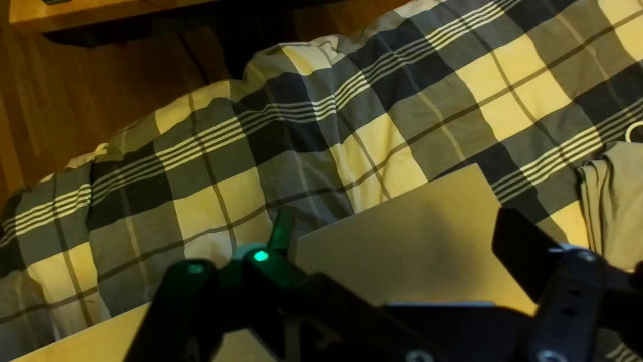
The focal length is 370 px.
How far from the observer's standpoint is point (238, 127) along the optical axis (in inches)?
25.41

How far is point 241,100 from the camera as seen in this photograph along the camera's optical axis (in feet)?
2.187

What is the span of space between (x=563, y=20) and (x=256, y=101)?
1.952ft

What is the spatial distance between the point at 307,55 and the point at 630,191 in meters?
0.599

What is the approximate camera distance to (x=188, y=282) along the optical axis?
10.2cm

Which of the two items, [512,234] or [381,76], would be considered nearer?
[512,234]

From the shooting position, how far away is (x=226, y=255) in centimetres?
59.6

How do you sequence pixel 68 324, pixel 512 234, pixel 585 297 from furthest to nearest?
pixel 68 324
pixel 512 234
pixel 585 297

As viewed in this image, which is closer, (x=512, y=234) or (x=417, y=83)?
(x=512, y=234)

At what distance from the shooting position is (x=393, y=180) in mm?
643

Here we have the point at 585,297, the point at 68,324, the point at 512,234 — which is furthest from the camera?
the point at 68,324

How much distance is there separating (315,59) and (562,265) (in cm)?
66.4

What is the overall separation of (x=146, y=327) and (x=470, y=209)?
0.177m

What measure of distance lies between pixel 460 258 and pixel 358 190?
0.436 m

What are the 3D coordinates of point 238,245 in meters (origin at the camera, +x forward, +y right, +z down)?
(0.605, -0.141, 0.103)

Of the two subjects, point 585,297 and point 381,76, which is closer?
point 585,297

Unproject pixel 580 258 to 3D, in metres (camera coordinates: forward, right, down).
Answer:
(0.114, 0.079, 0.023)

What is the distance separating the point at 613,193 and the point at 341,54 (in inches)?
20.93

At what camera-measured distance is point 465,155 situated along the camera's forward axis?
2.142ft

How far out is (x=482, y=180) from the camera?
0.703 feet

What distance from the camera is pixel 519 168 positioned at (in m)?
0.646

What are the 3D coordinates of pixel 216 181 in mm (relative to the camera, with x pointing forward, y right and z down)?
(632, -184, -2)

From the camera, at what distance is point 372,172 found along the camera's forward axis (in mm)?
648
